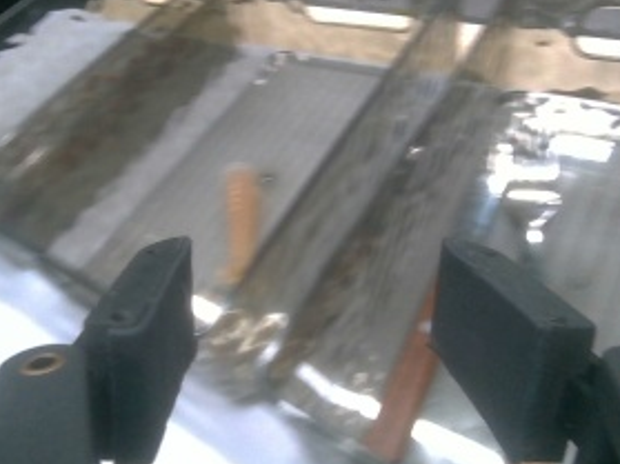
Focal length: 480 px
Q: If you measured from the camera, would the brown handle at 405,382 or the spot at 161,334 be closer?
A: That's the spot at 161,334.
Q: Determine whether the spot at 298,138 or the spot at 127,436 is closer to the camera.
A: The spot at 127,436 is nearer the lens.
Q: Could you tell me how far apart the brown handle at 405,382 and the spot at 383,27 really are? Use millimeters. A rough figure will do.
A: My estimate is 241 mm.
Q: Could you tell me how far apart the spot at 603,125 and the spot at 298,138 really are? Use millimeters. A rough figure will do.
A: About 180 mm.
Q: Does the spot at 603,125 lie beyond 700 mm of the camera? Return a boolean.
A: false
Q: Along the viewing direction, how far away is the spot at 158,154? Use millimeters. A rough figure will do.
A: Its depth is about 325 mm.
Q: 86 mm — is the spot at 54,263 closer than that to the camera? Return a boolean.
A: false
